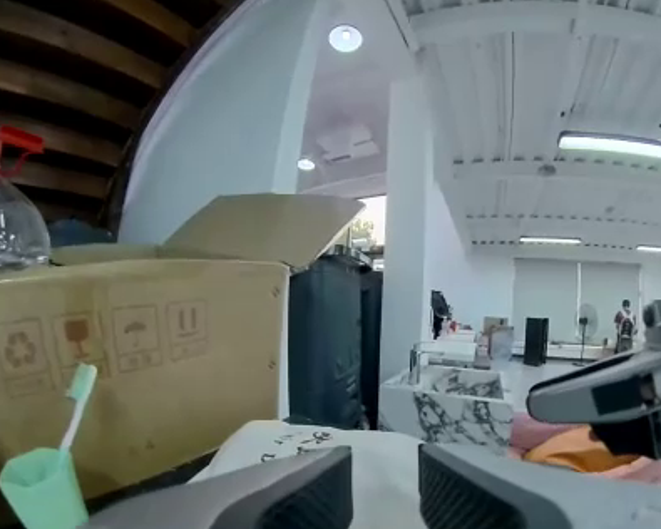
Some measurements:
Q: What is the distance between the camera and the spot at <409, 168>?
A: 1.43 m.
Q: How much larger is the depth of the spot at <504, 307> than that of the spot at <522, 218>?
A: 0.96 m.
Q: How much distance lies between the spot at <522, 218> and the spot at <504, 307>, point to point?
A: 2.08 m.
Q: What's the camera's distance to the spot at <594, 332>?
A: 3.43 m.
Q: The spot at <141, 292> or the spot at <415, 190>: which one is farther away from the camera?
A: The spot at <415, 190>.
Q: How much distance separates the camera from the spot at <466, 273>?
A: 5.24 m.
